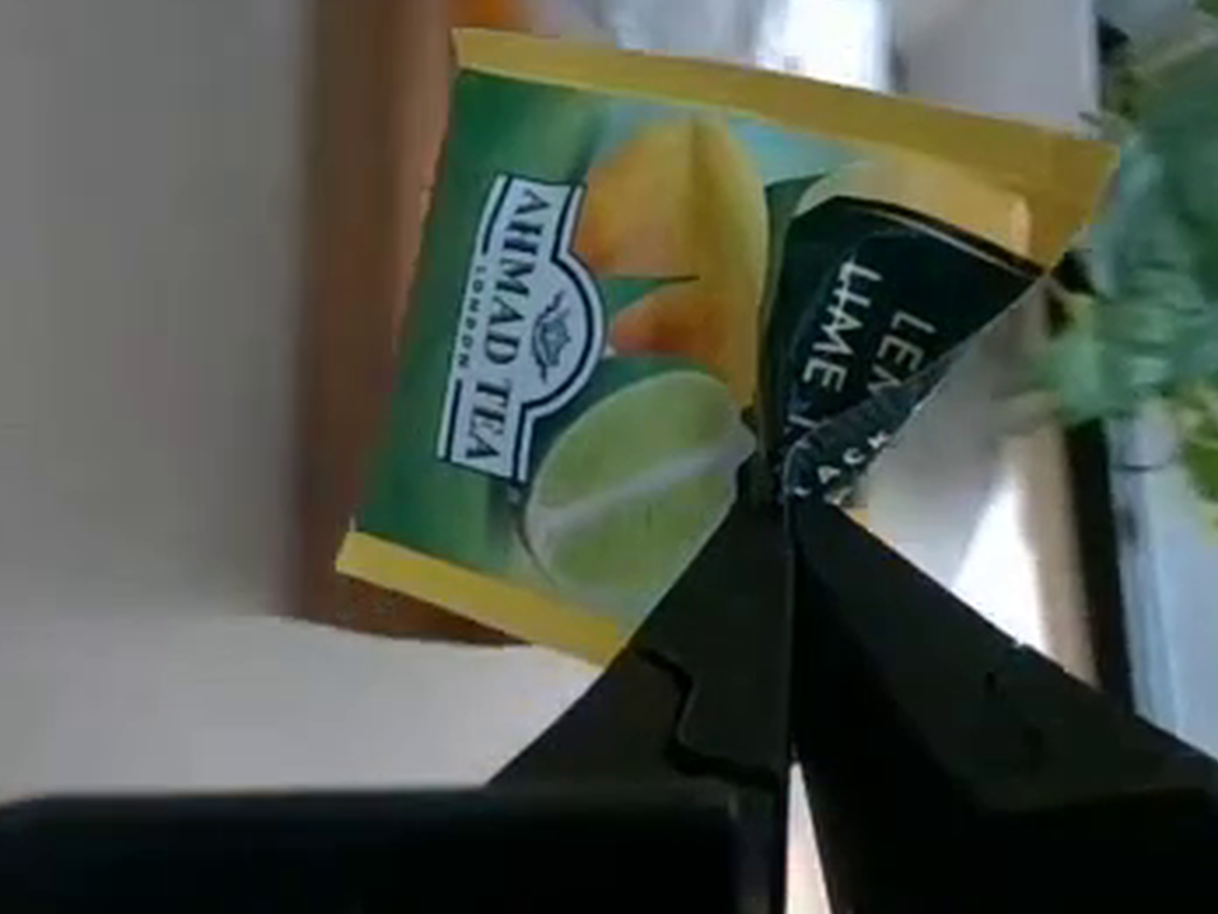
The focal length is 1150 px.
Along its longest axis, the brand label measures 3 cm.
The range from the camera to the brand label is 12 cm.
